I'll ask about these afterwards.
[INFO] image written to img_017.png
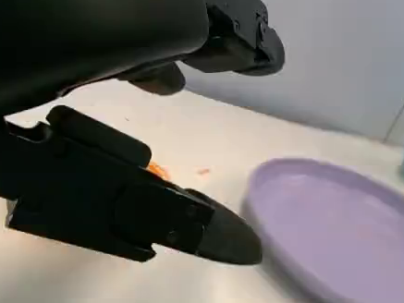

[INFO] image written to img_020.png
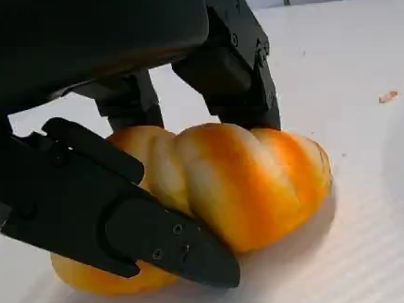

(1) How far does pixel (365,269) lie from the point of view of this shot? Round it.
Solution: The range from the camera to pixel (365,269) is 13 cm.
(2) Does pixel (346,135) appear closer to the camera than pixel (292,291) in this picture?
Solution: nope
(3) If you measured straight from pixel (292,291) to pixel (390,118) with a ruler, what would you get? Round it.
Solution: From pixel (292,291) to pixel (390,118) it is 12 cm.
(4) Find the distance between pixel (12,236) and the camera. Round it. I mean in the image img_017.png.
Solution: Pixel (12,236) sits 23 cm from the camera.
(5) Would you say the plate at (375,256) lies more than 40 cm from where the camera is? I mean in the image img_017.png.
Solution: nope
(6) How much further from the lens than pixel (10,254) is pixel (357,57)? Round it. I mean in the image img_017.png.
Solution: Subtracting the depth of pixel (10,254) from that of pixel (357,57) gives 29 cm.
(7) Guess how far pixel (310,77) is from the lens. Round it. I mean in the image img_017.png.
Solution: Looking through the camera, pixel (310,77) is about 53 cm away.
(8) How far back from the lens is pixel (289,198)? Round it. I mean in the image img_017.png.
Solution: Relative to the camera, pixel (289,198) sits at a depth of 34 cm.
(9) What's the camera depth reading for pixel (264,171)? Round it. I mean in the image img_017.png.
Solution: The z-distance from the camera to pixel (264,171) is 34 cm.
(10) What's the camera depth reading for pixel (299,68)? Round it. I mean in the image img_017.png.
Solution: From the lens, pixel (299,68) is about 53 cm away.
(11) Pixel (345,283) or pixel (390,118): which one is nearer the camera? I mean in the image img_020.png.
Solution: The nearer to the camera, of pixel (345,283) and pixel (390,118), is pixel (345,283).
